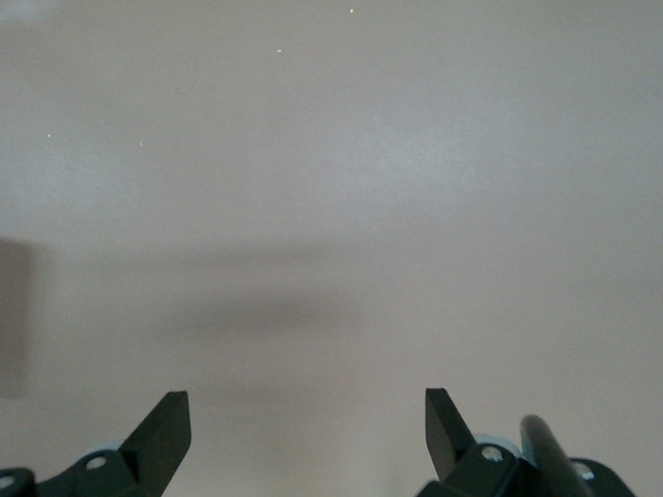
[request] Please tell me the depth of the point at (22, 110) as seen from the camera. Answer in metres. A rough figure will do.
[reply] 0.59
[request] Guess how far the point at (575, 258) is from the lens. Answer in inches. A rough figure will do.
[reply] 23
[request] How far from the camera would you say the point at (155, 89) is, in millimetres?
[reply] 578
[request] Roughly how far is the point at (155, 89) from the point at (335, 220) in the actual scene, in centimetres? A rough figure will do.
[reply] 32
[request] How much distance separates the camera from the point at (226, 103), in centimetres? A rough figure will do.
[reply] 58
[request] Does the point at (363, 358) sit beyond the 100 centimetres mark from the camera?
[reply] no
